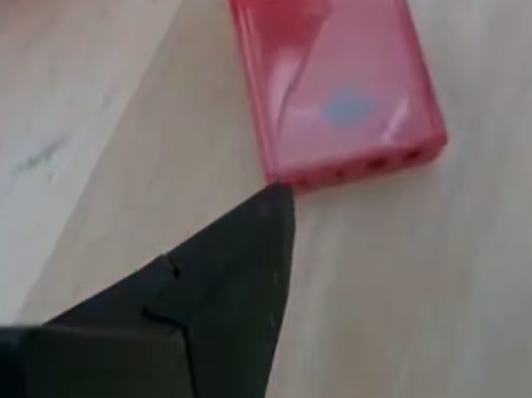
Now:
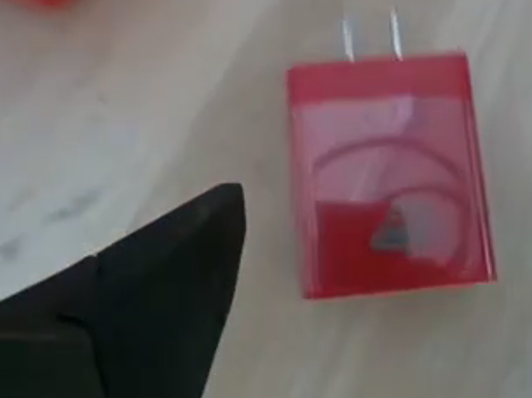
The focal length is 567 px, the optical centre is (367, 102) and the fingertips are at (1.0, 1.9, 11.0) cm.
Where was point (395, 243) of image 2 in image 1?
[346, 116]
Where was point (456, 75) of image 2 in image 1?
out of view
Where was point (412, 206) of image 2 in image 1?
[358, 82]
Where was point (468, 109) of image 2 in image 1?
out of view
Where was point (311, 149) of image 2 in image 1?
[258, 42]
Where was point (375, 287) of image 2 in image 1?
[333, 155]
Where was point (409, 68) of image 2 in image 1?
out of view
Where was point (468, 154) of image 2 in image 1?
[403, 30]
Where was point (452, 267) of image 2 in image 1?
[404, 132]
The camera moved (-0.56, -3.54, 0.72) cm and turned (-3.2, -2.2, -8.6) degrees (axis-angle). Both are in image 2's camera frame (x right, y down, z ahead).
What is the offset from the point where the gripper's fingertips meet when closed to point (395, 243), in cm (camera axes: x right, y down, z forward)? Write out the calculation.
In image 1: (346, 116)
Lens distortion: small
Corrected for the turn = (346, 116) rotated by (3.2, 2.2, 8.6) degrees = (368, 83)
Disparity in y = 83 - 243 = -160 px
Pixels from centre = 83 - 102 = -19 px
Depth = (focal length · move down - pixels from centre · move ahead) / disparity = (567 · (-3.54) - (-19) · 0.72) / (-160) = (-2007.18 - (-13.68)) / (-160) = -1993.5 / (-160) = 12.5 cm
Right of the camera = (x - centre x) · depth / focal length = (395 - 367) · 12.5 / 567 = 0.6 cm
Down from the camera = (y - centre y) · depth / focal length = (243 - 102) · 12.5 / 567 = 3.1 cm
Offset = (right, down, depth) - fingertips = (0.6, 3.1, 12.5) - (1.0, 1.9, 11.0) = (-0.4, 1.2, 1.5) cm
Would the fingertips close on that exact spot? maybe
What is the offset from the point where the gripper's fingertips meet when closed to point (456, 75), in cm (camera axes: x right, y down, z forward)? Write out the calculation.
In image 1: out of view, so can't triangulate
Depth by eye ≈ 13.5 cm
Right of the camera = (x - centre x) · depth / focal length = (456 - 367) · 13.5 / 567 = 2.1 cm
Down from the camera = (y - centre y) · depth / focal length = (75 - 102) · 13.5 / 567 = -0.6 cm
Offset = (right, down, depth) - fingertips = (2.1, -0.6, 13.5) - (1.0, 1.9, 11.0) = (1.1, -2.5, 2.5) cm
Would the fingertips close on that exact spot? no
